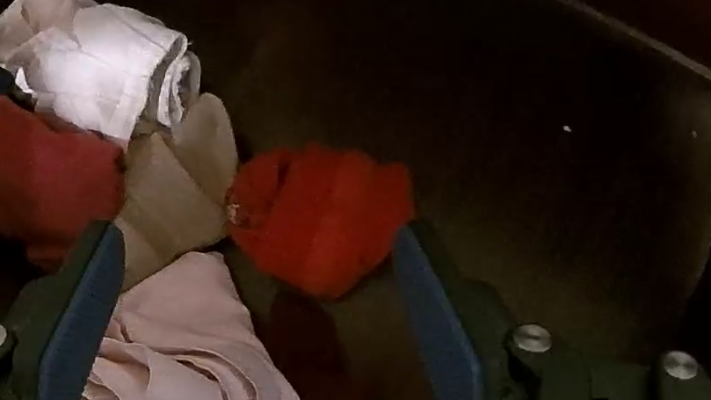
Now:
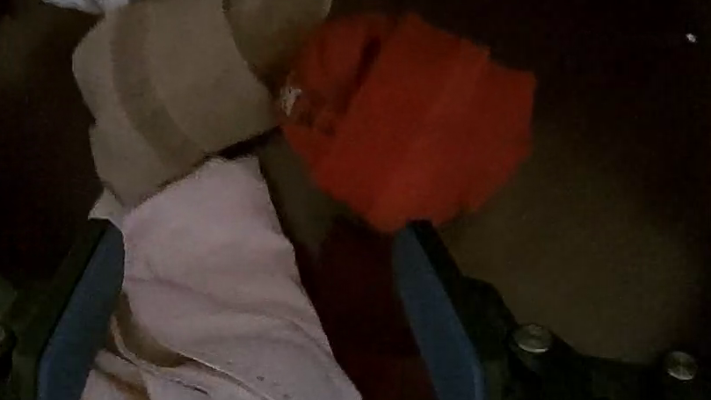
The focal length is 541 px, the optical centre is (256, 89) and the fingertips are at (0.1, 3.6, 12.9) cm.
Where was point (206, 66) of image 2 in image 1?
[178, 190]
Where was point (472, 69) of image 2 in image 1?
[358, 171]
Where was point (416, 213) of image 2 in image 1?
[330, 273]
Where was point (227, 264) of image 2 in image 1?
[201, 319]
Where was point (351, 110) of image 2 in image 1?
[273, 211]
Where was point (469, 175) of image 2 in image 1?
[366, 243]
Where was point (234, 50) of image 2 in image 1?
[190, 180]
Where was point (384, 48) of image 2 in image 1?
[292, 168]
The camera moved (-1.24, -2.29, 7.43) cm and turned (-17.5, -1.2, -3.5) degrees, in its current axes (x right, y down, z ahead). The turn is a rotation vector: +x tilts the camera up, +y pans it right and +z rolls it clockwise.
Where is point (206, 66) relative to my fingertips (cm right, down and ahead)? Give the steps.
In image 1: (178, 190)
Lens distortion: small
With the camera's turn undone = (178, 190) rotated by (17.5, 1.2, 3.5) degrees = (189, 19)
Parallax in y = 19 - 66 = -47 px
Pixels from centre = 19 - 89 = -70 px
Depth = (focal length * move down - pixels from centre * move ahead) / parallax = (541 * (-2.29) - (-70) * 7.43) / (-47) = (-1238.89 - (-520.1)) / (-47) = -718.79 / (-47) = 15.3 cm
Right of the camera = (x - centre x) * depth / focal length = (206 - 256) * 15.3 / 541 = -1.4 cm
Down from the camera = (y - centre y) * depth / focal length = (66 - 89) * 15.3 / 541 = -0.7 cm
From the fingertips = (right, down, depth) - fingertips = (-1.4, -0.7, 15.3) - (0.1, 3.6, 12.9) = (-1.5, -4.3, 2.4) cm
Would the fingertips close on that exact spot? no
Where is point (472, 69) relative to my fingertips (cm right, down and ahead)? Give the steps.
In image 1: (358, 171)
Lens distortion: too large to triangulate
Estimated depth ~ 12.7 cm
Right of the camera ~ 5.4 cm
Down from the camera ~ -0.5 cm
From the fingertips = (right, down, depth) - fingertips = (5.4, -0.5, 12.7) - (0.1, 3.6, 12.9) = (5.3, -4.1, -0.2) cm
Would the fingertips close on that exact spot? no
